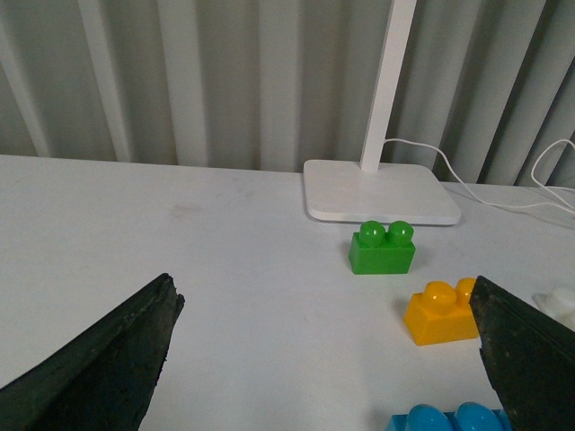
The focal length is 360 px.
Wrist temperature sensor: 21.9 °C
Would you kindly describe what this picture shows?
A white table holds green, orange and blue toy bricks near a white stand with a cable, with a grey curtain behind and two dark gripper fingers in the foreground.
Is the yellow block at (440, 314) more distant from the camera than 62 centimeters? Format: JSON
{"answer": false}
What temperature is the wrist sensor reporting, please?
21.9 °C
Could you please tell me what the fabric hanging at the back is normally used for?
Covering a window or screening an area
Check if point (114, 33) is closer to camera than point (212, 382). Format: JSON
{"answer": false}
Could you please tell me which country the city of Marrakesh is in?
Marrakesh is in Morocco.
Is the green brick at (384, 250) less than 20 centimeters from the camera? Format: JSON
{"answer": false}
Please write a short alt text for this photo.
Colourful toy bricks sit on a white table in front of a grey curtain, with dark gripper fingers at the edges.
